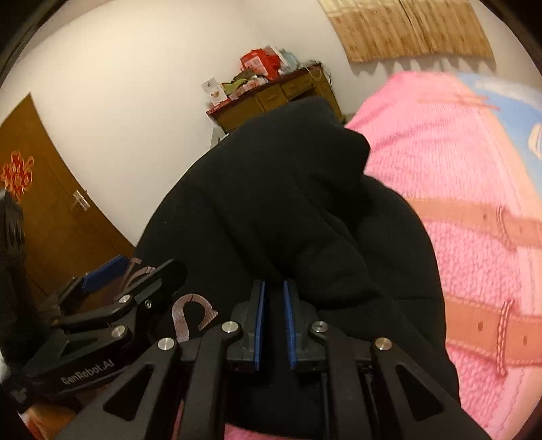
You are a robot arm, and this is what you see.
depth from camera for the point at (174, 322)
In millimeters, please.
106
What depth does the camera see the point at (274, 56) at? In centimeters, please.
147.0
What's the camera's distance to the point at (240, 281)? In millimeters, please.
113
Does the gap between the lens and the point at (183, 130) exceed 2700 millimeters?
No.
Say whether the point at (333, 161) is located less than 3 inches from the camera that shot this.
No.
